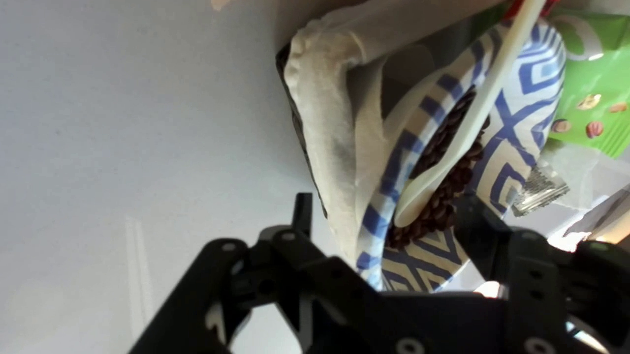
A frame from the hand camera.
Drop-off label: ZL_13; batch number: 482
Has point column 203, row 155 got more than 100 mm of space between it and the camera? True or false? Answer: True
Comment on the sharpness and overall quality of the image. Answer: The image is somewhat soft and grainy, with a bright patch near the lower right.
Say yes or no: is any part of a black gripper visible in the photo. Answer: Yes, it is.
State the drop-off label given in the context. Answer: ZL_13
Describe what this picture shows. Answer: A black gripper is near a blue-and-white patterned container holding small dark brown pieces and a white spoon, with packets and crumpled white material around it on a pale surface.
the depth at point column 310, row 141? [millimetres] Roughly is fine. Answer: I'd estimate 180 mm.
